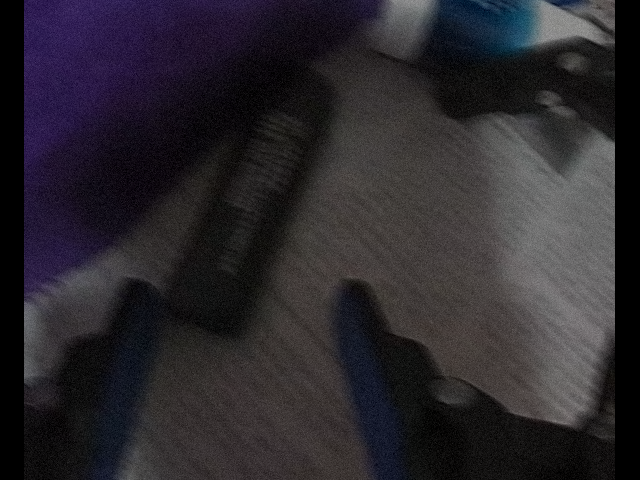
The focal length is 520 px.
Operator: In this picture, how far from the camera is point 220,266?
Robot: around 12.2 cm
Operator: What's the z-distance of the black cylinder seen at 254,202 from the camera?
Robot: around 12.9 cm
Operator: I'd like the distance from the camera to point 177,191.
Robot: around 14.0 cm
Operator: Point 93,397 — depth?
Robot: around 7.6 cm
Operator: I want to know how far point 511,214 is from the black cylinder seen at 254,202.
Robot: around 8.1 cm
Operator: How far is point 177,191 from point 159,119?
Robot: around 3.3 cm
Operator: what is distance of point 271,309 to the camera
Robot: around 13.3 cm
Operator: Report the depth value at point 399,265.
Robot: around 14.3 cm
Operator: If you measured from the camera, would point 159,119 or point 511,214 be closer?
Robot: point 159,119
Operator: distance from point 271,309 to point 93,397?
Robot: around 6.2 cm
